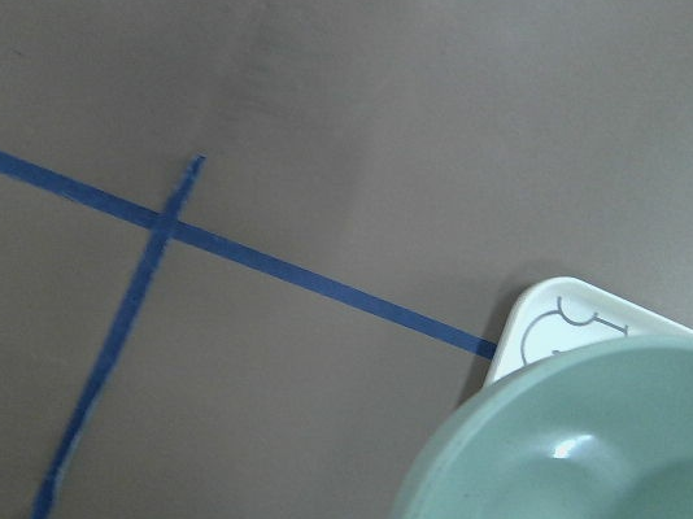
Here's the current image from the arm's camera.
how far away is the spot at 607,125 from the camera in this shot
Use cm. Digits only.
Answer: 38.6
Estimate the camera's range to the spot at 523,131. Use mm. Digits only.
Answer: 369
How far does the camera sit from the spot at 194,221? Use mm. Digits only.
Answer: 311
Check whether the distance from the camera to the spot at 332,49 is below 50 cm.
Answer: Yes.
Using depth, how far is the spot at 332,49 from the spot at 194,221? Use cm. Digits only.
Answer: 12.0
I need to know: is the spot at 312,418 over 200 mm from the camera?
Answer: Yes.
